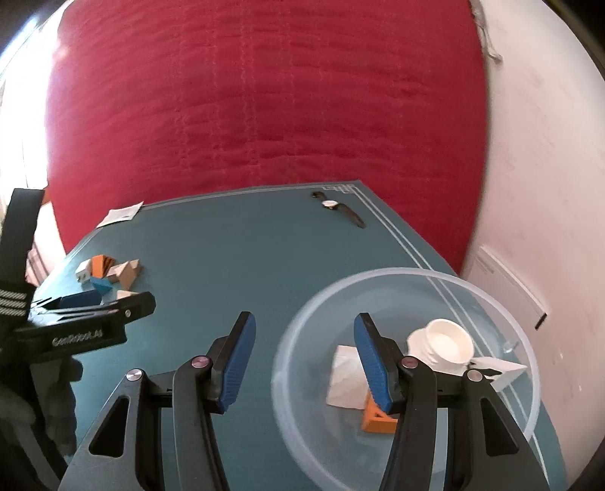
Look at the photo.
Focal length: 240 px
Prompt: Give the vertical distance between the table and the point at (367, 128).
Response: 14.9 cm

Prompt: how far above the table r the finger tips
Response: 7.5 cm

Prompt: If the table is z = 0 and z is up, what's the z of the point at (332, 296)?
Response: 3.4 cm

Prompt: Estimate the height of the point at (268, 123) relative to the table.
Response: 16.5 cm

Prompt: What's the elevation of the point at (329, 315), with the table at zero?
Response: 2.3 cm

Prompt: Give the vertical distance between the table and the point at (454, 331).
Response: 2.6 cm

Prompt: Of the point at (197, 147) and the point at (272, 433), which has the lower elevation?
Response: the point at (272, 433)

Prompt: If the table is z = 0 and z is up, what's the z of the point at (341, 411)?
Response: 0.0 cm

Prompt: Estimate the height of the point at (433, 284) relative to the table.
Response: 2.5 cm

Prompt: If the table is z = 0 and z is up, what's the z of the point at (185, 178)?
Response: 5.0 cm

